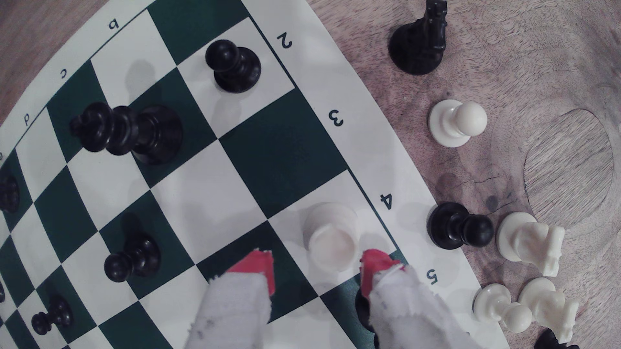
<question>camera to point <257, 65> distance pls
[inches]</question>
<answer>5.9 in</answer>
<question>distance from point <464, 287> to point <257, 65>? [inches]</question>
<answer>5.0 in</answer>
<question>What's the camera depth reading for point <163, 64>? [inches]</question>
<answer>6.0 in</answer>
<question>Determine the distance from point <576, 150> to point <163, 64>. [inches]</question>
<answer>7.6 in</answer>
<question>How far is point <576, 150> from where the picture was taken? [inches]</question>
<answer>6.1 in</answer>
